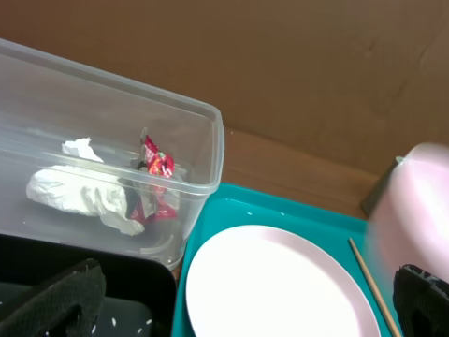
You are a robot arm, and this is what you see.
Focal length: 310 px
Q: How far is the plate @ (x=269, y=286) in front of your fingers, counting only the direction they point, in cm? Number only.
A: 14.8
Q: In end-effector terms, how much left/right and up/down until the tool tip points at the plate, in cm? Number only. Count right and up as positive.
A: +1.9, -16.5
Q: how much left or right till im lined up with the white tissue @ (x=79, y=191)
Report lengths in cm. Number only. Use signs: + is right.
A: -15.7
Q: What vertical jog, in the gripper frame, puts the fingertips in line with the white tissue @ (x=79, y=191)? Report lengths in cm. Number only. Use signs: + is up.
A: -6.9
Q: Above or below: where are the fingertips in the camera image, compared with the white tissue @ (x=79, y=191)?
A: below
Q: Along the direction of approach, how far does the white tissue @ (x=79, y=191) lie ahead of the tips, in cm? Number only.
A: 17.0
